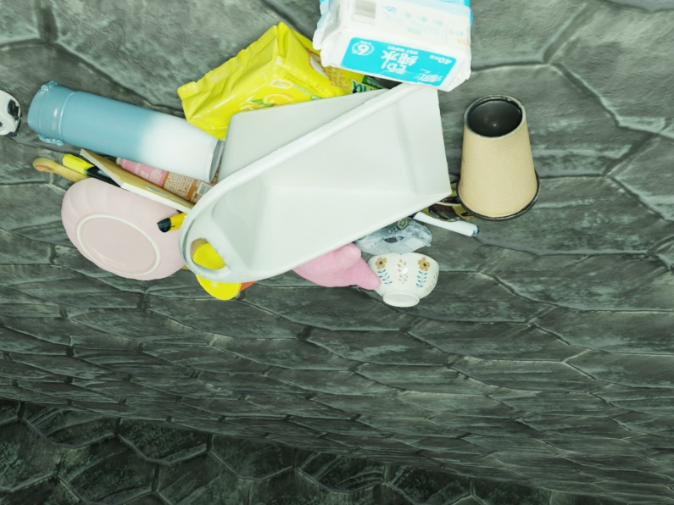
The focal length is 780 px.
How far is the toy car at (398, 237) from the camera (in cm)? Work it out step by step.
Edge pixels: (361, 251), (428, 228)
True size across the view ~ 10.2 cm
Apparent size = sqrt((428 - 361)**2 + (251 - 228)**2) = 71 px
Depth = focal length * true size / apparent size = 780 * 10.2 / 71 = 112.1 cm
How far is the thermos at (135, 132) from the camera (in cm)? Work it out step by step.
Edge pixels: (29, 106), (218, 159)
True size across the view ~ 22.3 cm
Apparent size = sqrt((218 - 29)**2 + (159 - 106)**2) = 196 px
Depth = focal length * true size / apparent size = 780 * 22.3 / 196 = 88.7 cm
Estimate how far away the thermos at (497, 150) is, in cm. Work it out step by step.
Edge pixels: (498, 95), (497, 220)
True size across the view ~ 13.6 cm
Apparent size = sqrt((498 - 497)**2 + (220 - 95)**2) = 125 px
Depth = focal length * true size / apparent size = 780 * 13.6 / 125 = 84.9 cm
